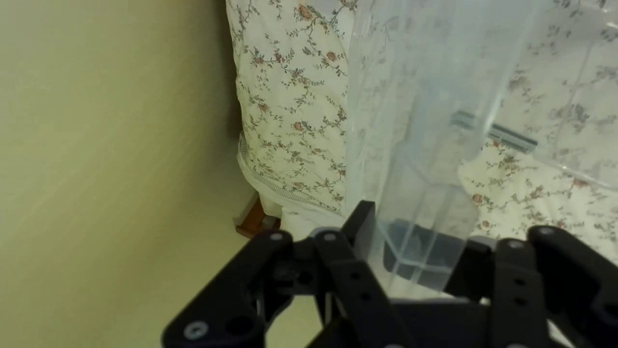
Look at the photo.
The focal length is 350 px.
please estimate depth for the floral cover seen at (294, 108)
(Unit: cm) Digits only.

103.1

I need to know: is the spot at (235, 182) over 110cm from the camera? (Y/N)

Y

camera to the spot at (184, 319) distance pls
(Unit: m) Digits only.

0.086

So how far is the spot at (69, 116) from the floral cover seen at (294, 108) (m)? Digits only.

0.553

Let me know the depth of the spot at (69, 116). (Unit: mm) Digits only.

807

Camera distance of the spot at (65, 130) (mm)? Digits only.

816

